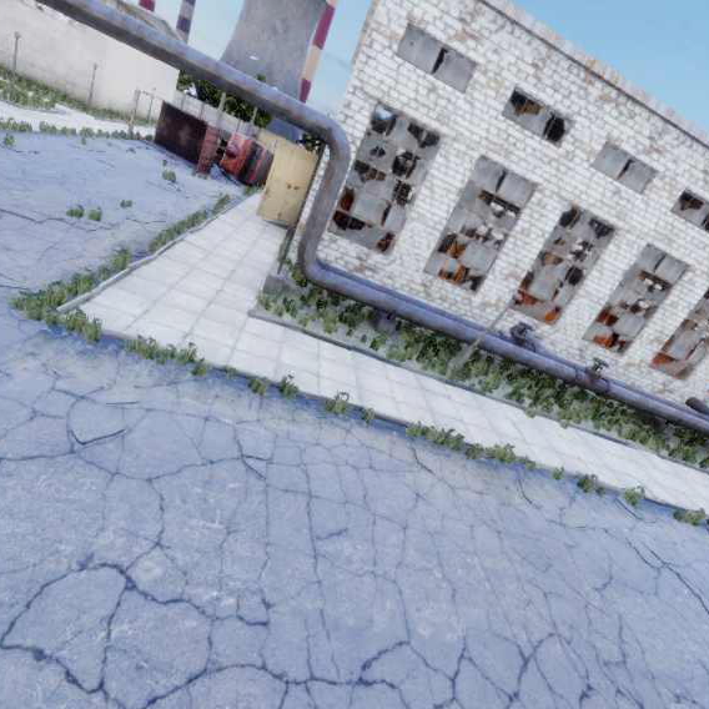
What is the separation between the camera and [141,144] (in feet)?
89.8

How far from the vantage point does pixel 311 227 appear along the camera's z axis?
39.1 ft

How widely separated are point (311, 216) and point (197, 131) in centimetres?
2186

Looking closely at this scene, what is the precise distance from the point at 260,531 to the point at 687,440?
21.1 meters

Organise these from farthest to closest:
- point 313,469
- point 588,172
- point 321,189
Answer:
1. point 588,172
2. point 321,189
3. point 313,469

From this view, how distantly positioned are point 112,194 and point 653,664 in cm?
1944

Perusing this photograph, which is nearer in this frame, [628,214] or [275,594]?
[275,594]

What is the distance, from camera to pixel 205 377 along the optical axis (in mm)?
7623

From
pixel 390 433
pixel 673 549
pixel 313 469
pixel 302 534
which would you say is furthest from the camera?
pixel 673 549

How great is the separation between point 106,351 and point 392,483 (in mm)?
5537

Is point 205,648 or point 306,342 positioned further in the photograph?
point 306,342

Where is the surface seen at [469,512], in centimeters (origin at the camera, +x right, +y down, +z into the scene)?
(211, 286, 733)

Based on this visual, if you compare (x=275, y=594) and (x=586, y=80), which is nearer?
(x=275, y=594)

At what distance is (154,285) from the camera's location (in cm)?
1002

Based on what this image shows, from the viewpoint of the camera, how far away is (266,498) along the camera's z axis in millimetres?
5774

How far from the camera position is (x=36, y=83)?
99.2 feet

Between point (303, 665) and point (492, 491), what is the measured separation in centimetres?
525

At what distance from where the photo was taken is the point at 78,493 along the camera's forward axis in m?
4.77

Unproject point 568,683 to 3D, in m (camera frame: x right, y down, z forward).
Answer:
(2.73, 4.18, 5.17)

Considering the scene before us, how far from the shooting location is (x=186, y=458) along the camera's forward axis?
582cm

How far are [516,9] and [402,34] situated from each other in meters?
3.96

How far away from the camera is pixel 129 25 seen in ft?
31.0

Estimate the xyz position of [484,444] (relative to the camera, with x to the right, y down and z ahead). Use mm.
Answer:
(3210, 2205, 9801)
